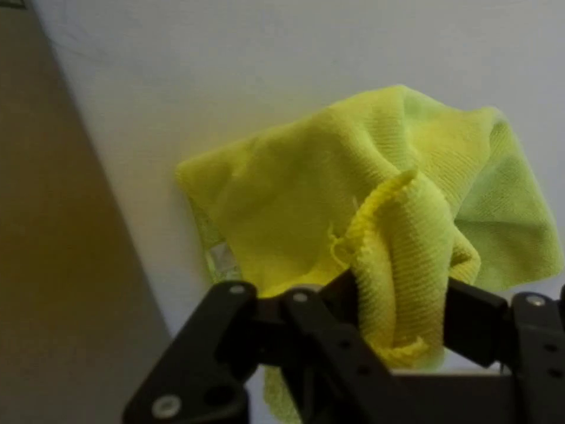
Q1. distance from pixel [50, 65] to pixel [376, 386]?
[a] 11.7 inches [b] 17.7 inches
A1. a

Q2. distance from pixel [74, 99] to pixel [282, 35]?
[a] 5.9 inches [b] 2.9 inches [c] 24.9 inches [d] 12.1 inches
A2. a

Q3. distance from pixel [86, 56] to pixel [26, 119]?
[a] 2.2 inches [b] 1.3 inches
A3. a

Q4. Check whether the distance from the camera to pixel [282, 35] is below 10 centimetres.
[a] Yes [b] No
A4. b

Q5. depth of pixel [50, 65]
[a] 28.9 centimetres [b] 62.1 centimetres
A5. a

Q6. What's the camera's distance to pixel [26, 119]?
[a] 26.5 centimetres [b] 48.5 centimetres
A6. a

